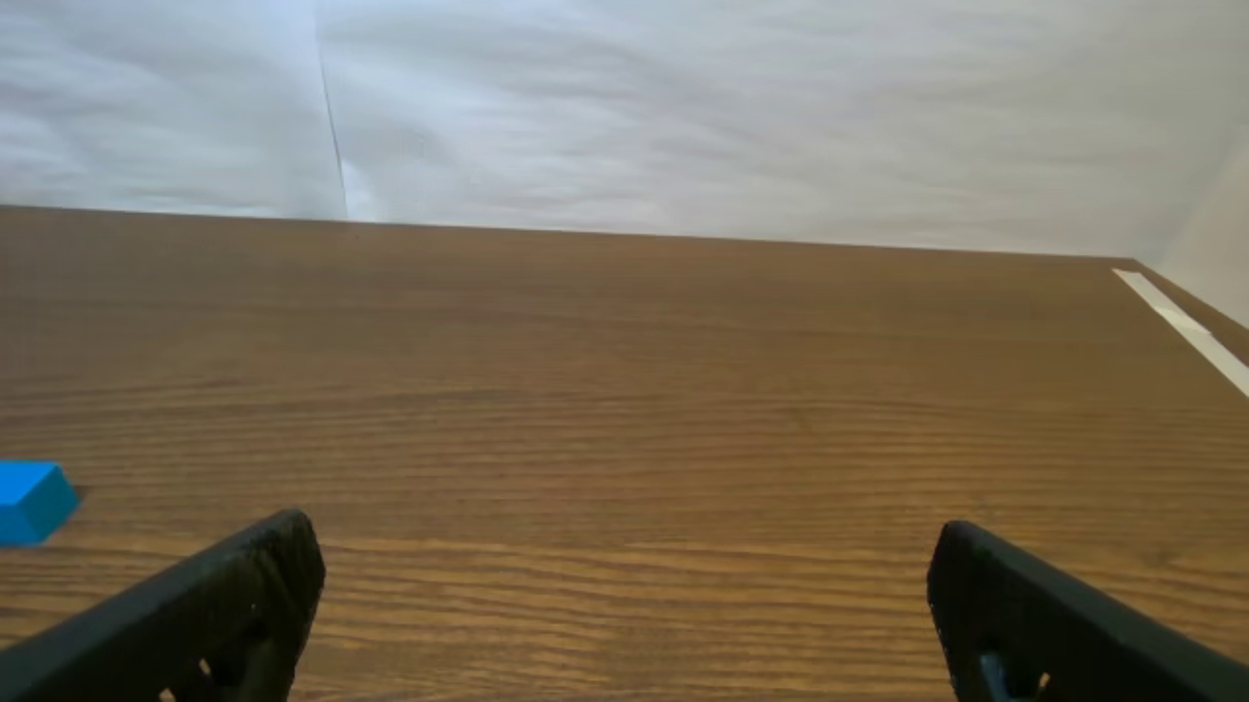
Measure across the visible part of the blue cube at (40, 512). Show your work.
Real size ~ 3.7 cm
Edges: (40, 461), (40, 543)
Apparent size = 543 - 461 = 82 px
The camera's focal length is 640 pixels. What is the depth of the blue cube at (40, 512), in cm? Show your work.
Distance from the camera = focal length * real size / apparent size = 640 * 3.7 / 82 = 28.9 cm
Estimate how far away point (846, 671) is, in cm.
26.2
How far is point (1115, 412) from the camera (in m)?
0.43
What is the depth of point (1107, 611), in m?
0.07
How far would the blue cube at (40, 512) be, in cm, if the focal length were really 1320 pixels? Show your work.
Distance from the camera = focal length * real size / apparent size = 1320 * 3.7 / 82 = 59.6 cm
